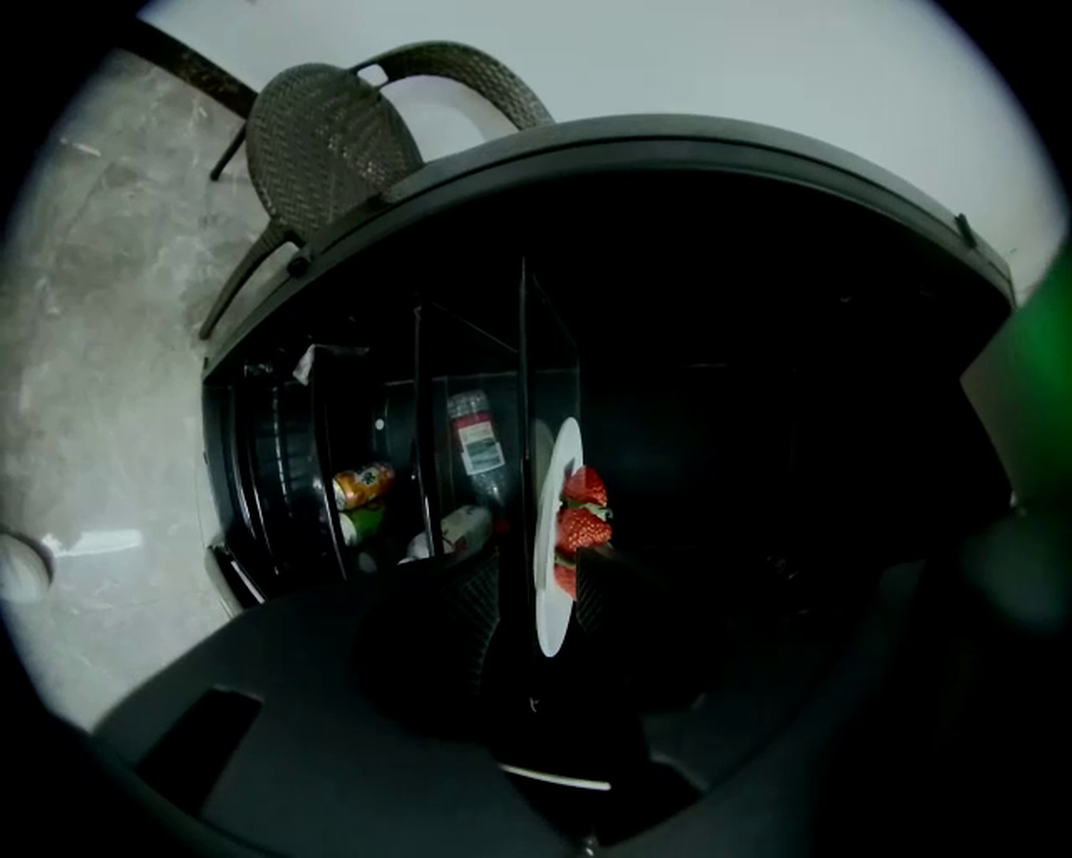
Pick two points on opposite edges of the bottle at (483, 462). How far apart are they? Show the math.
Physical size ≈ 18.7 cm
Edges: (464, 393), (497, 508)
Size in pixels = √((497 - 464)² + (508 - 393)²) = 120 px
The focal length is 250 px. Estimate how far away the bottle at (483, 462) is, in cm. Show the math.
Distance from the camera = focal length × physical size / size in pixels = 250 × 18.7 / 120 = 39.0 cm
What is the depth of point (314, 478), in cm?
37.3
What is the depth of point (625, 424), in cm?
32.1
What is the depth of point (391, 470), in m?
0.441
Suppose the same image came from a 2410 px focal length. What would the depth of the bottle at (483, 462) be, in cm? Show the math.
Distance from the camera = focal length × physical size / size in pixels = 2410 × 18.7 / 120 = 375.6 cm
